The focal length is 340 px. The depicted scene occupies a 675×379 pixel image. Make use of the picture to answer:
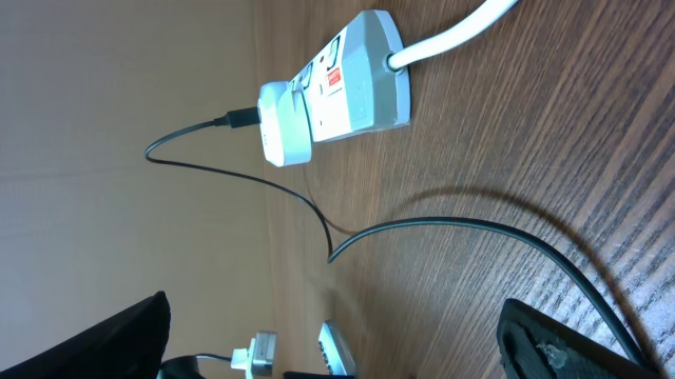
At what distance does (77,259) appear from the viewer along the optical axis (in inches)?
22.73

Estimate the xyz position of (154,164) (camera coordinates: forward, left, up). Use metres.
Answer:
(0.553, 0.292, 0.039)

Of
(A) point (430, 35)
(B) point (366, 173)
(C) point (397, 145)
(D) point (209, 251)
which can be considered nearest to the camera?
(A) point (430, 35)

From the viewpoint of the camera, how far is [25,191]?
49.3cm

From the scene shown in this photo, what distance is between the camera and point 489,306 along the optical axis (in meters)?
0.16

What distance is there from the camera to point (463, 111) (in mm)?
156

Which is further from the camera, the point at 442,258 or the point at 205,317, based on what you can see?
the point at 205,317

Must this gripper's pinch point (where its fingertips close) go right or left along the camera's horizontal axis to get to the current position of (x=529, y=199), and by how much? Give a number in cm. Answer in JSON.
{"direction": "right", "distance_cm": 7.6}

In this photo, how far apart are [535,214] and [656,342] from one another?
0.165 feet

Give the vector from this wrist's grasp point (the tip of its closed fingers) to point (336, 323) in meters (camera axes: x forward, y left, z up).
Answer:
(0.296, -0.003, -0.120)

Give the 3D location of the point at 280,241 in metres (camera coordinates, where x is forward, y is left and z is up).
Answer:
(0.629, 0.099, -0.098)

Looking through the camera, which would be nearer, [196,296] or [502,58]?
[502,58]

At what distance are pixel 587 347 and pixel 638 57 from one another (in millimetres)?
80

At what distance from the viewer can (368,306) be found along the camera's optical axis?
29.7cm

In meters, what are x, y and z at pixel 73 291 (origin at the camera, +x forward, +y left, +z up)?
(0.603, 0.465, -0.183)

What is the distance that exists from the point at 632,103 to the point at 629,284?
55 mm

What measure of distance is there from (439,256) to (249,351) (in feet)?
0.96

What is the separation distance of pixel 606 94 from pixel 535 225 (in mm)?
53

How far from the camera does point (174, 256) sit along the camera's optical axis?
658 millimetres

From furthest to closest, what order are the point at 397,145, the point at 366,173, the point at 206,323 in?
the point at 206,323, the point at 366,173, the point at 397,145

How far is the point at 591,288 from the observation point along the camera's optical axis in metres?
0.12

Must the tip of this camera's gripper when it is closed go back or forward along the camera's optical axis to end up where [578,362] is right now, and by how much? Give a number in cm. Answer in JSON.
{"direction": "back", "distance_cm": 3.0}

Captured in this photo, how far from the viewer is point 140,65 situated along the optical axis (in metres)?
0.47

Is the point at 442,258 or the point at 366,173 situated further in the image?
the point at 366,173

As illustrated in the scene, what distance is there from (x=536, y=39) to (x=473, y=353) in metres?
0.15

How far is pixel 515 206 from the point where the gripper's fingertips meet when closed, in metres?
0.09

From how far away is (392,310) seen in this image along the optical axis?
0.845ft
